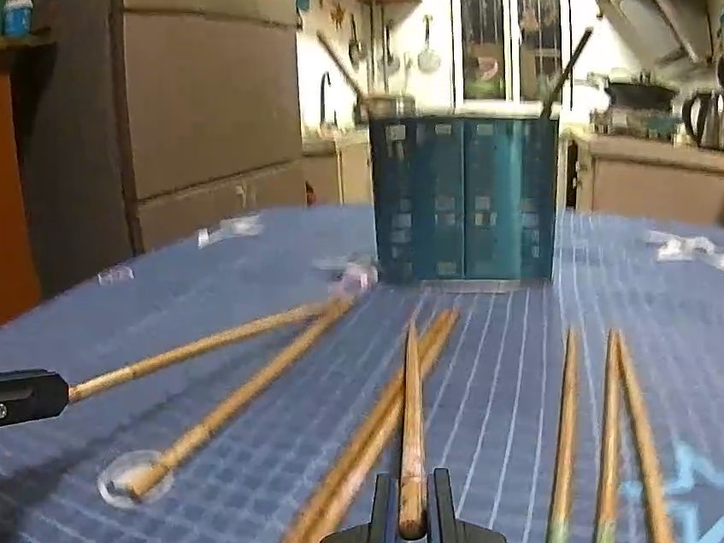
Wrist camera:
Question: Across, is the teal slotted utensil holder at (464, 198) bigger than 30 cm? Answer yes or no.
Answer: no

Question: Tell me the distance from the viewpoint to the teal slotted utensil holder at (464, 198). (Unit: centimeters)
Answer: 38.6 cm

